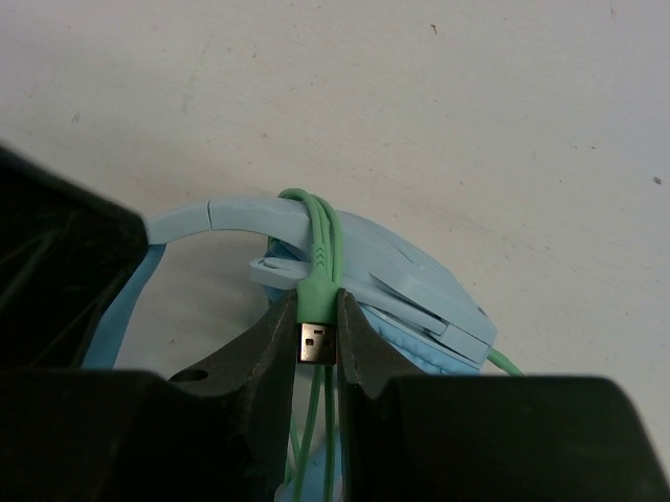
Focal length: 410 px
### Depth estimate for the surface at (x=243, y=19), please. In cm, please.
28.7 cm

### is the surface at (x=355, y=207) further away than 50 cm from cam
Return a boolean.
false

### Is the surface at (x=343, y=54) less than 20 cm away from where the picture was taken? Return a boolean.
false

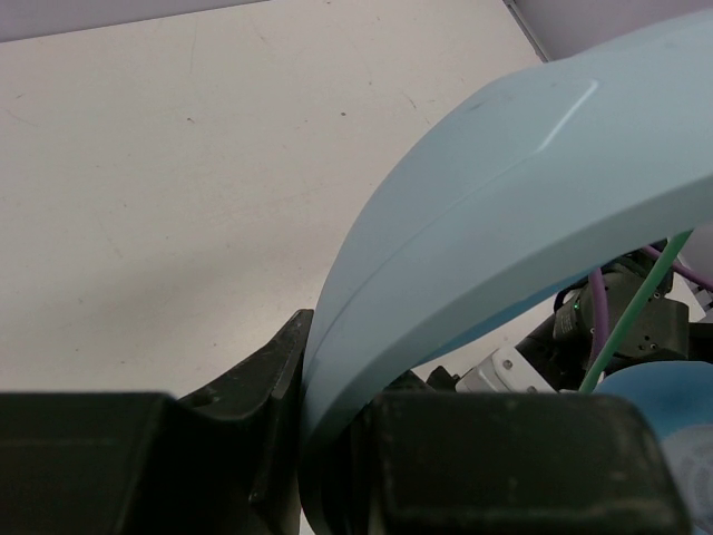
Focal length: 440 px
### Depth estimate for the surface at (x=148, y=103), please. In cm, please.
55.5 cm

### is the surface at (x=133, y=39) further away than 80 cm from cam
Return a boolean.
false

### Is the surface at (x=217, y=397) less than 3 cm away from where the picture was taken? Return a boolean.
false

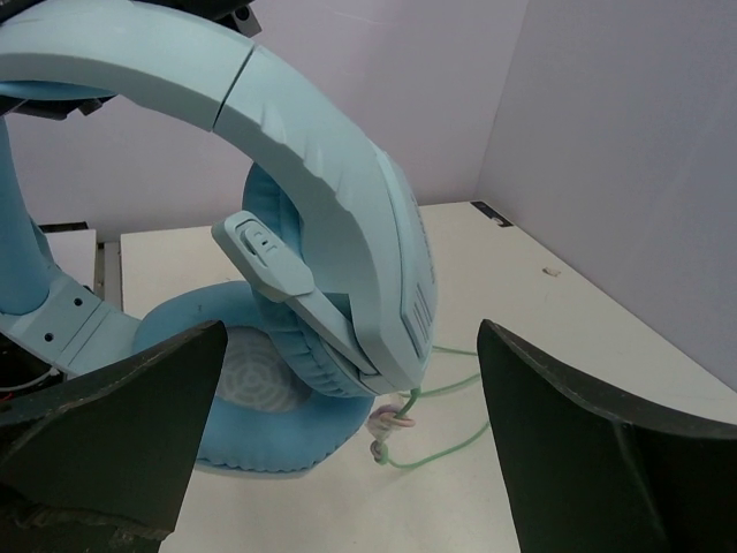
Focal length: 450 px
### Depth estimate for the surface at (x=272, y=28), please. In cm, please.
64.3 cm

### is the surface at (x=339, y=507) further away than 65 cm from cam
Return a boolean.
false

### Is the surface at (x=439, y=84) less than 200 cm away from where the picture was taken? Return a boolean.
true

